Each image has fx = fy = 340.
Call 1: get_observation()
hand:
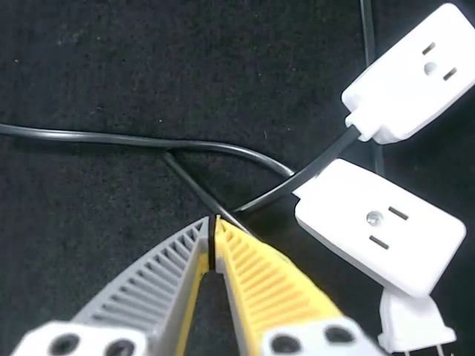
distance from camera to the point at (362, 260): 10.9 centimeters
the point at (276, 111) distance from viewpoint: 14.3 centimeters
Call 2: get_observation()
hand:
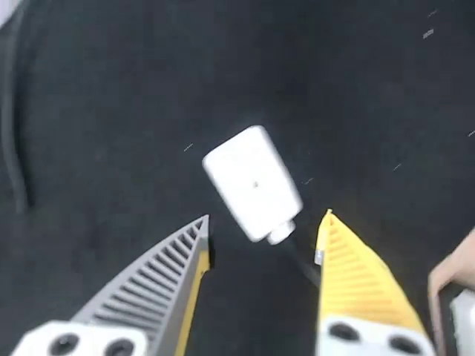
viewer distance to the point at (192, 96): 19.0 centimeters
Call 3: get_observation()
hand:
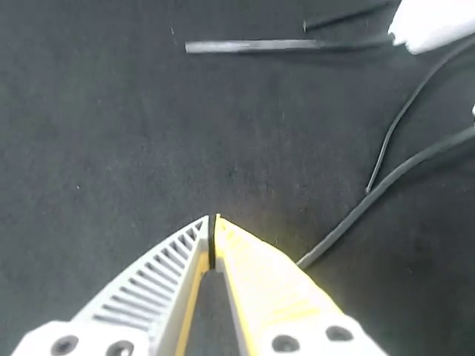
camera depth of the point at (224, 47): 23.1 centimeters
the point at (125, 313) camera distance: 8.2 centimeters
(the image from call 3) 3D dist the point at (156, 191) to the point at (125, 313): 11.3 centimeters
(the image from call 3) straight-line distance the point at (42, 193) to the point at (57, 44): 11.8 centimeters
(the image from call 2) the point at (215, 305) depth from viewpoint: 18.1 centimeters
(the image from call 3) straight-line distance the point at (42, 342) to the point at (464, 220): 18.4 centimeters
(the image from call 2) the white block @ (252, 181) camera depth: 18.1 centimeters
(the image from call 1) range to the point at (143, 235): 13.9 centimeters
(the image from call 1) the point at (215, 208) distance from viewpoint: 13.7 centimeters
